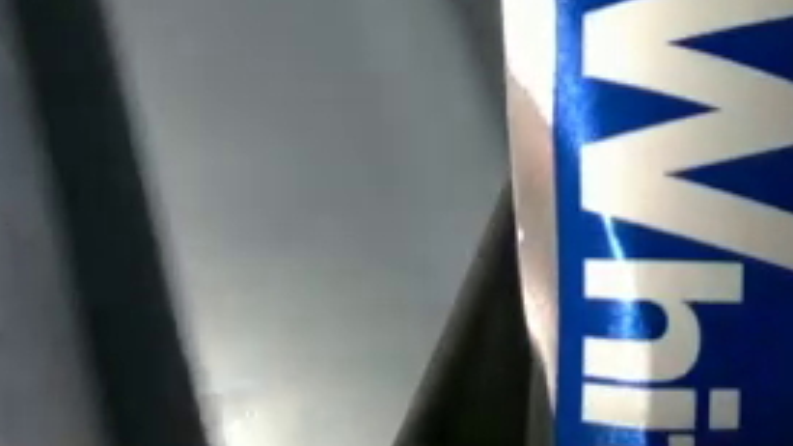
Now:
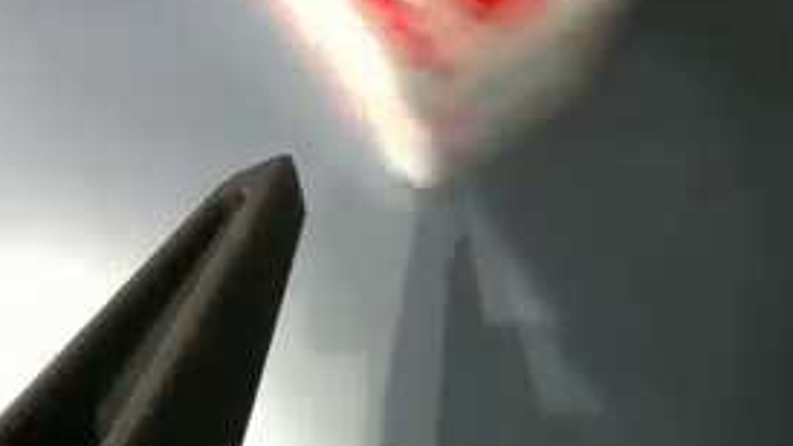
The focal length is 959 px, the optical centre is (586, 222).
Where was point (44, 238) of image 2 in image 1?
out of view
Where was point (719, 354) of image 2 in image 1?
out of view
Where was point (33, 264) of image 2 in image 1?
out of view
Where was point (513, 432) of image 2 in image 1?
out of view
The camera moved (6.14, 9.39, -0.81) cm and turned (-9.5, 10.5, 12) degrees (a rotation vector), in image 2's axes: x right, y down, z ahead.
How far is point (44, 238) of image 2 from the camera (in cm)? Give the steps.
Same point in image 1: out of view, so can't triangulate
Depth ≈ 18.3 cm
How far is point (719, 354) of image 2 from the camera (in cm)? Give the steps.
Same point in image 1: out of view, so can't triangulate
Depth ≈ 21.0 cm
